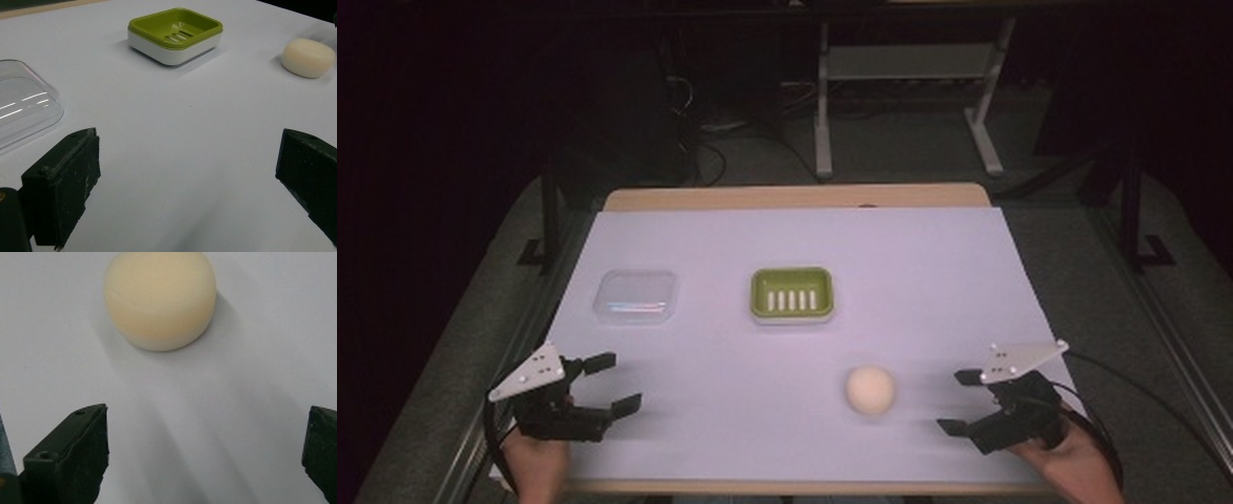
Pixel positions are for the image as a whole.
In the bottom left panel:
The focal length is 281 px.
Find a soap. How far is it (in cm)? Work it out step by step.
Location: (161, 296)
Endpoints: (104, 298), (215, 298)
Size in pixels = 215 − 104 = 111 px
Actual size ≈ 6.1 cm
Depth = focal length × actual size ÷ size in pixels = 281 × 6.1 ÷ 111 = 15.4 cm
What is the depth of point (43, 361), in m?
0.176
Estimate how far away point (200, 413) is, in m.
0.153
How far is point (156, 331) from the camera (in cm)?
15.2
